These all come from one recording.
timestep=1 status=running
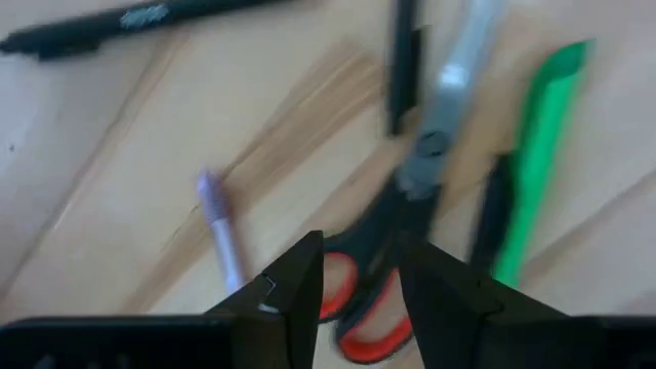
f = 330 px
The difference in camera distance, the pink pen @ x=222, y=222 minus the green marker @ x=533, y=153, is 1 inch.
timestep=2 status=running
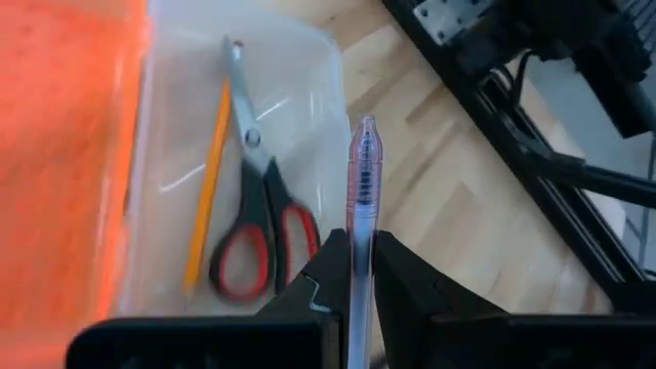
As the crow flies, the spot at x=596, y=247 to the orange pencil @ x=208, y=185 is 18 inches.
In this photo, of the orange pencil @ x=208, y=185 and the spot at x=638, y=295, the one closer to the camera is the orange pencil @ x=208, y=185.
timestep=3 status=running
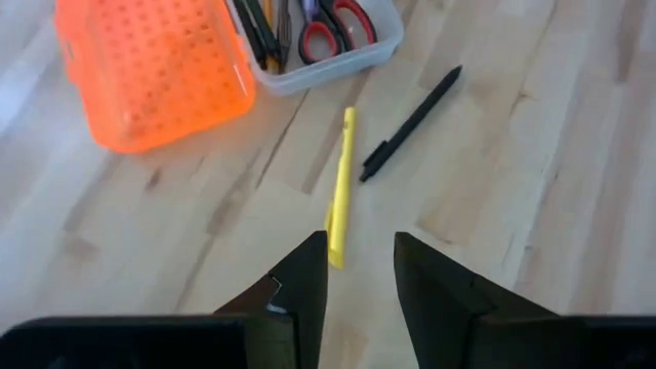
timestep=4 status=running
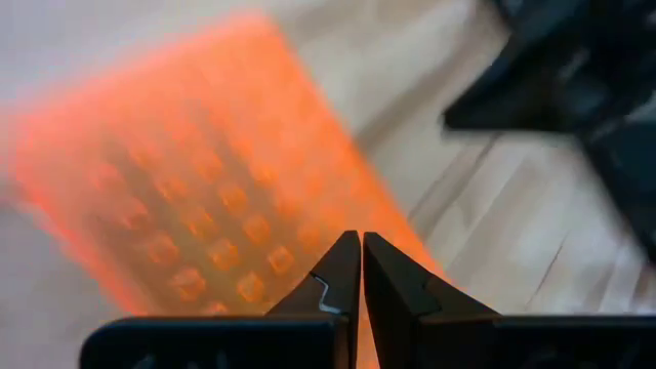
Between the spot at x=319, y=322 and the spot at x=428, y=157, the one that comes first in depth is the spot at x=319, y=322.
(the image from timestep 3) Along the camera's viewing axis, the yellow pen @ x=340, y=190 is 11 inches out.
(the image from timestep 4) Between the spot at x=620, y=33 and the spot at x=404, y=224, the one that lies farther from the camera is the spot at x=404, y=224.
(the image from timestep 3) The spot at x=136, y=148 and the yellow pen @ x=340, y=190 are 7 inches apart.
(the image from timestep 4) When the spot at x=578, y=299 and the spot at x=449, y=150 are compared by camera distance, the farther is the spot at x=578, y=299.
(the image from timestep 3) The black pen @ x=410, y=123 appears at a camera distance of 11 inches.
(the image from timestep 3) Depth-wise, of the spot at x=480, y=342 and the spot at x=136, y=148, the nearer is the spot at x=480, y=342.
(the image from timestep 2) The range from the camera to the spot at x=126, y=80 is 9 inches.
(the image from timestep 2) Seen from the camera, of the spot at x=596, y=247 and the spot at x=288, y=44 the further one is the spot at x=596, y=247.
